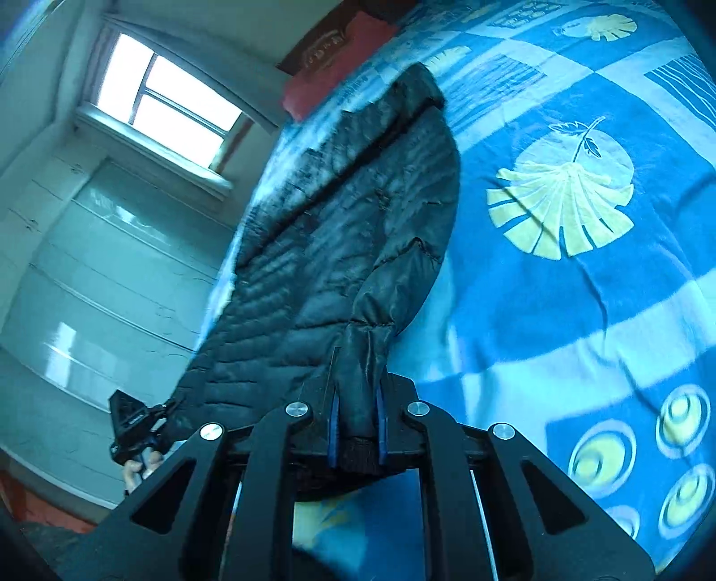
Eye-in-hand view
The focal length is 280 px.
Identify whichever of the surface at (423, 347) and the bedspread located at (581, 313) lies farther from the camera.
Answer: Looks like the surface at (423, 347).
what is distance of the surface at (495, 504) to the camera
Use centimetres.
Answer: Depth: 4.6 centimetres.
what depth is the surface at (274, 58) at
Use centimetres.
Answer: About 135.5 centimetres from the camera.
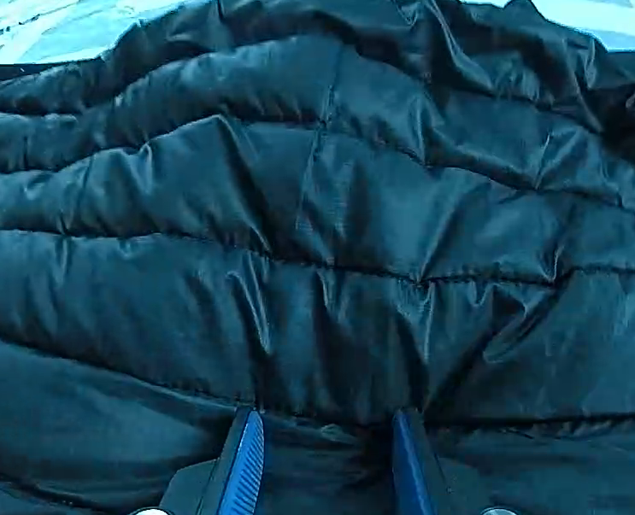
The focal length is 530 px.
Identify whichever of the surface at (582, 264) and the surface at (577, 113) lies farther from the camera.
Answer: Looks like the surface at (577, 113).
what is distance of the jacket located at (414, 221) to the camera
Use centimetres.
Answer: Depth: 12.5 centimetres.
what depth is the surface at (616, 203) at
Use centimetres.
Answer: About 13.3 centimetres from the camera.
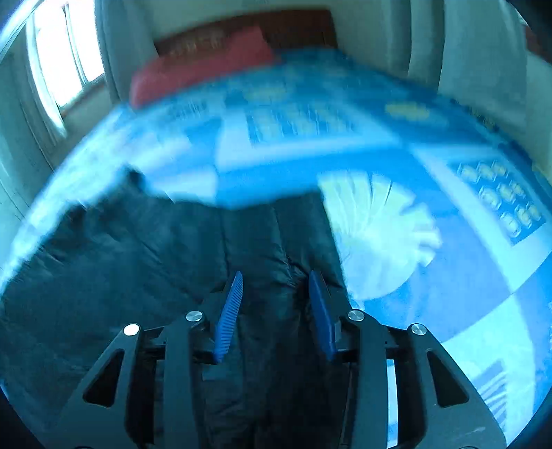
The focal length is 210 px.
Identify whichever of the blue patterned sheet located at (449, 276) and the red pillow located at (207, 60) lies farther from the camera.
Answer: Looks like the red pillow.
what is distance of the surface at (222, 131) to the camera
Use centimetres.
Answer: Depth: 32.5 centimetres.
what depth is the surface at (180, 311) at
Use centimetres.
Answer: About 12.7 centimetres from the camera.
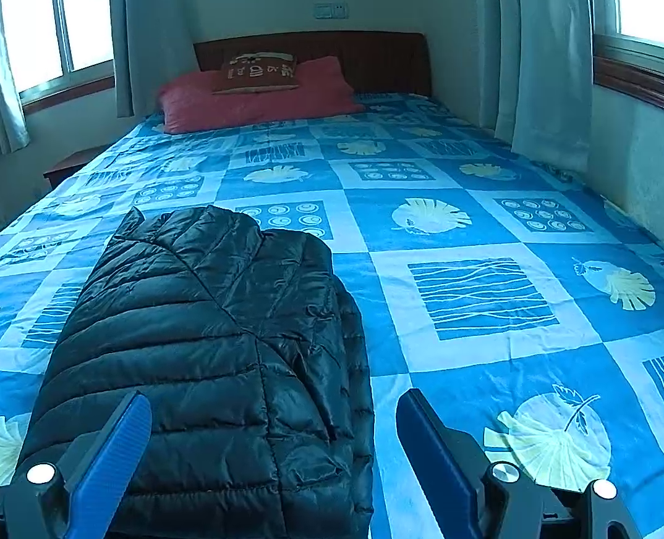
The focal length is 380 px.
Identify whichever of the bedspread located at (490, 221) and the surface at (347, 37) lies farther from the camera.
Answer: Looks like the surface at (347, 37).
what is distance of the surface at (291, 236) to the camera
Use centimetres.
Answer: Depth: 37.7 centimetres.
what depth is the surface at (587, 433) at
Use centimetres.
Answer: About 27.0 centimetres from the camera.
